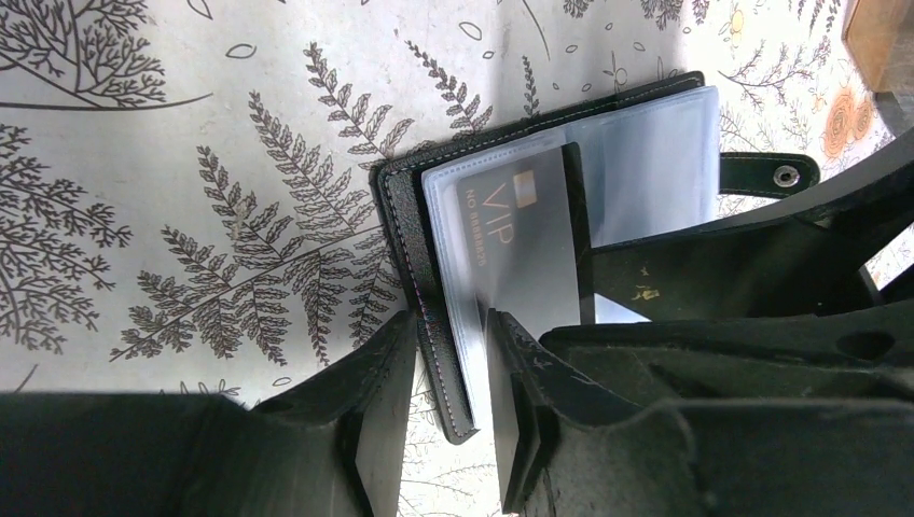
Tell me the along-axis distance from the gripper's tips to the card holder at (x=772, y=175). Give it in cm. No need to be exact. Tell me briefly.
Answer: Around 8 cm to go.
Q: lateral offset of the card holder at (x=772, y=175) from the end effector's fingertips. Give it in cm. No need to be exact. Tell me briefly.
Answer: About 14 cm to the right, I think.
